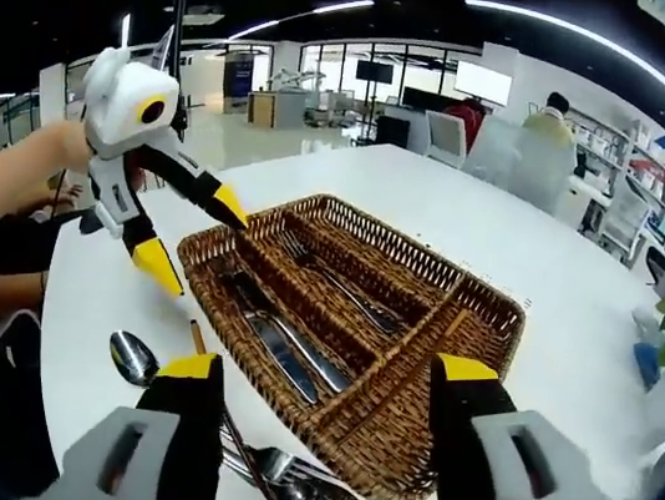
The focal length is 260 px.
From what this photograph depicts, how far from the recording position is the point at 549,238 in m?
0.53

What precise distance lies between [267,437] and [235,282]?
188mm

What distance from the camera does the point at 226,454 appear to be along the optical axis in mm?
147

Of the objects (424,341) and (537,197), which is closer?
(424,341)

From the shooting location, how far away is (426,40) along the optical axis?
3.75m

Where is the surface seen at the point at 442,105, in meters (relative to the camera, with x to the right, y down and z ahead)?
(1.828, -2.338, 3.570)

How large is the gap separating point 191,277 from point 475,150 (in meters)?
1.14

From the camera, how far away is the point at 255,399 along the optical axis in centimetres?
19.9

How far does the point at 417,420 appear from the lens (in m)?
0.19

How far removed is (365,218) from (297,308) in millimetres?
179

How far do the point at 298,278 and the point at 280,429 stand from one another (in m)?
0.19

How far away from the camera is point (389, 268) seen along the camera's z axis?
35.7 centimetres

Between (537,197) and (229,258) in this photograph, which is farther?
(537,197)

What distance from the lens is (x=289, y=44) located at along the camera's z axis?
477.0 cm

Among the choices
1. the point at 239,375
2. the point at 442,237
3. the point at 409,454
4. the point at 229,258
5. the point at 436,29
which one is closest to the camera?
the point at 409,454

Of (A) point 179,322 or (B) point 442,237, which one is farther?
(B) point 442,237

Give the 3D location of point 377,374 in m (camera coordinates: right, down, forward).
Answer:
(0.038, 0.103, 0.200)

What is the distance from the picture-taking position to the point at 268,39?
15.120 ft

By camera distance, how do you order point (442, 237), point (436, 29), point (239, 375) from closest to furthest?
point (239, 375) → point (442, 237) → point (436, 29)

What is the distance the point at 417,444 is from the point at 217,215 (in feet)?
0.93

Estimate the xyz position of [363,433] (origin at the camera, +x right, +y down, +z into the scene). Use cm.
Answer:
(2.7, 15.2, 18.0)

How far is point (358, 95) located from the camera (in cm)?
498.7

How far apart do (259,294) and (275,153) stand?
10.532ft
